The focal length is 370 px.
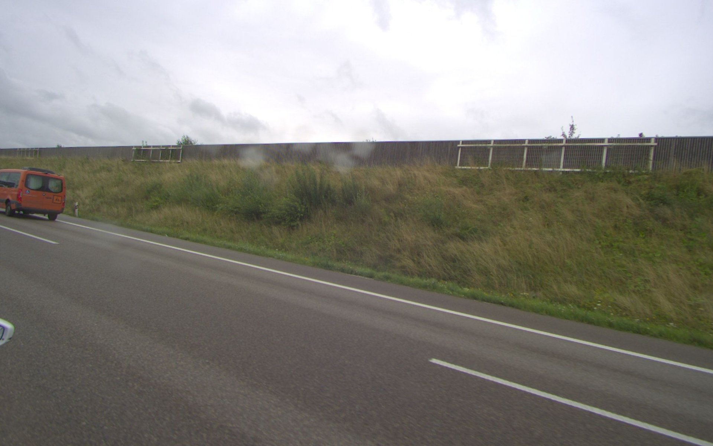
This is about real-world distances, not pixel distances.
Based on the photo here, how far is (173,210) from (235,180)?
523 cm

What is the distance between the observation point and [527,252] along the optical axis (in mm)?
15617

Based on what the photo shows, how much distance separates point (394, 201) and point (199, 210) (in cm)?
1517

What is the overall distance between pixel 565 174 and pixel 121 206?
33.8m

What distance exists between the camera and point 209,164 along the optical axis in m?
36.4

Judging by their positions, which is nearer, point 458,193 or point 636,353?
point 636,353

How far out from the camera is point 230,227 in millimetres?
23179

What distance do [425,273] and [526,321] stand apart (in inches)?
276

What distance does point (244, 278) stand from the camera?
30.9 ft

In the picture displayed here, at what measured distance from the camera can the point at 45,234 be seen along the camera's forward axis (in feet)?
42.7

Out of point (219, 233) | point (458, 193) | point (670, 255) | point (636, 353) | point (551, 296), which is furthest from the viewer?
point (219, 233)

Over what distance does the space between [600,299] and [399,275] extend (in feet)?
23.9

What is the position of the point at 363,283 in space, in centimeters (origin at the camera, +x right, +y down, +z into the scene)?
(16, 153, 1162)

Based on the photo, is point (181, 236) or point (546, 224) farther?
point (181, 236)

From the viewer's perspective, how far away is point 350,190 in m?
22.8

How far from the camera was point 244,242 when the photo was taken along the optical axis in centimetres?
2178

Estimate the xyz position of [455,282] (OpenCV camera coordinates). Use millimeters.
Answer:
(3945, 1934, 14812)

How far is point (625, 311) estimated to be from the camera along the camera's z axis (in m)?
12.1

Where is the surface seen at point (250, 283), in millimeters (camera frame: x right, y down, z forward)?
(-2577, 1167, 8782)

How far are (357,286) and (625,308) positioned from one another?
9.08 meters

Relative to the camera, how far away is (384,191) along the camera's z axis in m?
22.4

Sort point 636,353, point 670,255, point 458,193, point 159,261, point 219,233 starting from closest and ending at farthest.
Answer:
point 636,353 → point 159,261 → point 670,255 → point 458,193 → point 219,233

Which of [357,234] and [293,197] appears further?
[293,197]
